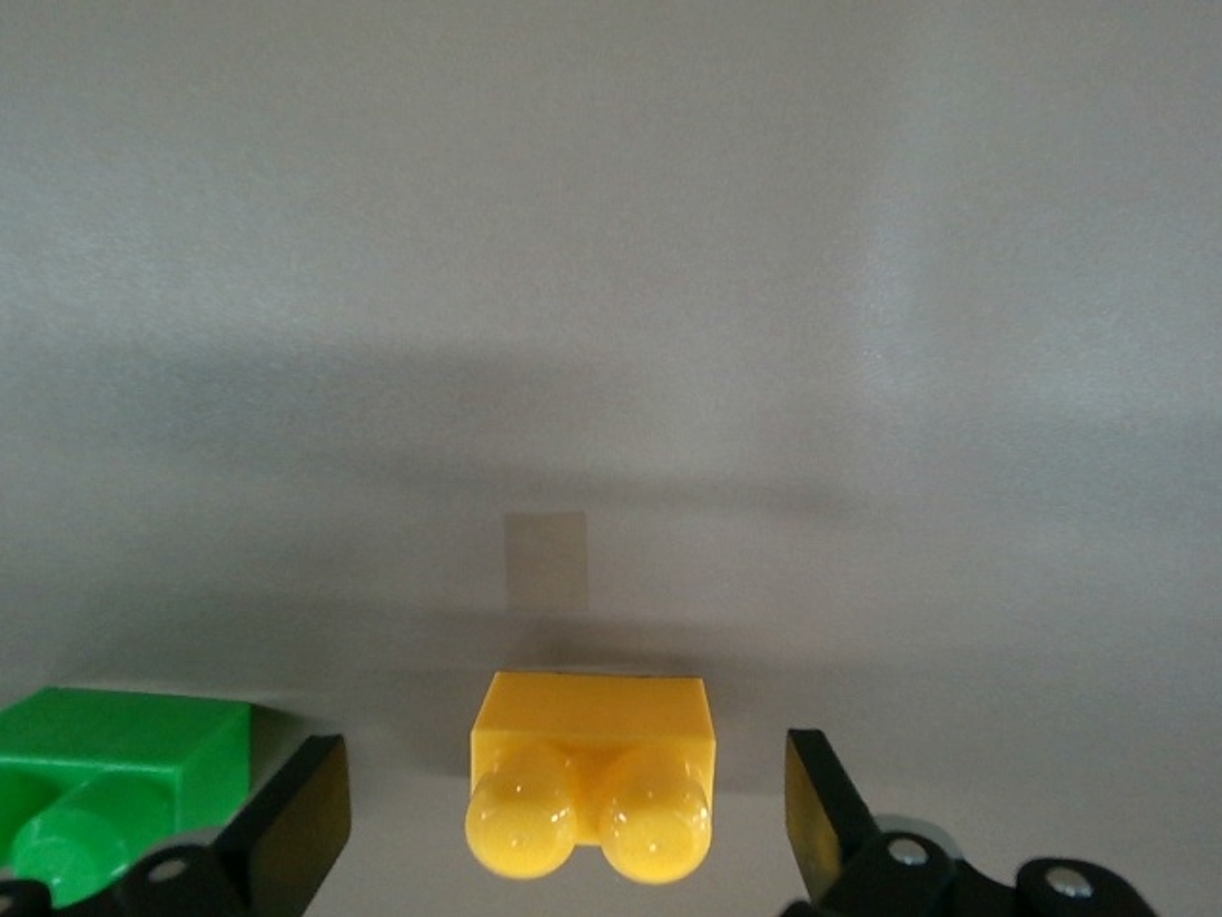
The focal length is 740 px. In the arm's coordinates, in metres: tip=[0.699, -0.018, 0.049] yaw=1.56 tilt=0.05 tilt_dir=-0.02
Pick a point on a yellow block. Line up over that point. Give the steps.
Yellow block: at (583, 759)
Spot straight below the gripper: (583, 645)
Error right in the image ~ 0.001 m
Error up in the image ~ -0.017 m
Image right, in the arm's axes = (cos(yaw), sin(yaw)) = (cos(1.56), sin(1.56)) = (0.011, 1.000)
Image up, in the arm's axes = (-sin(yaw), cos(yaw)) = (-1.000, 0.011)
Move = error right * image right + error up * image up = 0.001 * (0.011, 1.000) + (-0.017) * (-1.000, 0.011) = (0.017, 0.001) m
Target = tip + move = (0.699, -0.018) + (0.017, 0.001) = (0.716, -0.017) m
Distance to move = sqrt(0.017**2 + 0.001**2) = 0.017 m
Lined up already (within 0.02 m)? 0.017 < 0.02, so yes
